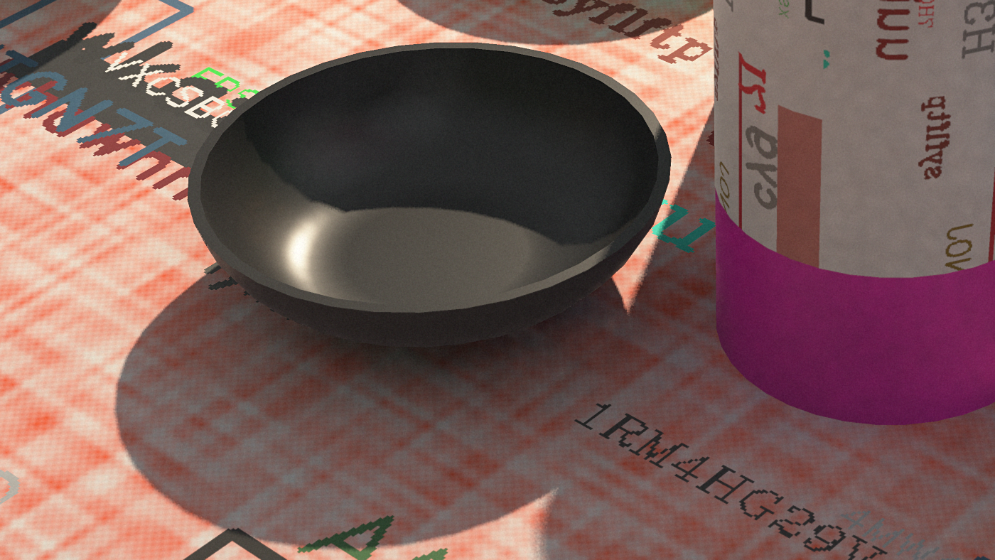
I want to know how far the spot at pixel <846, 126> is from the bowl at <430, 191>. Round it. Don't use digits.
Fifteen centimetres
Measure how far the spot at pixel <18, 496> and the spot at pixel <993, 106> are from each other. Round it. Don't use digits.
Twenty-two centimetres
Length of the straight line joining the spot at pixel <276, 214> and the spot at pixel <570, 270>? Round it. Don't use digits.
Nine centimetres
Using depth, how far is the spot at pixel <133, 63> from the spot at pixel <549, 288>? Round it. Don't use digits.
Nineteen centimetres
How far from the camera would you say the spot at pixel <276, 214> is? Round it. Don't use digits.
Sixty-one centimetres
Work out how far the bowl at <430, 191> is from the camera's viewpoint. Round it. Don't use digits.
Sixty-two centimetres
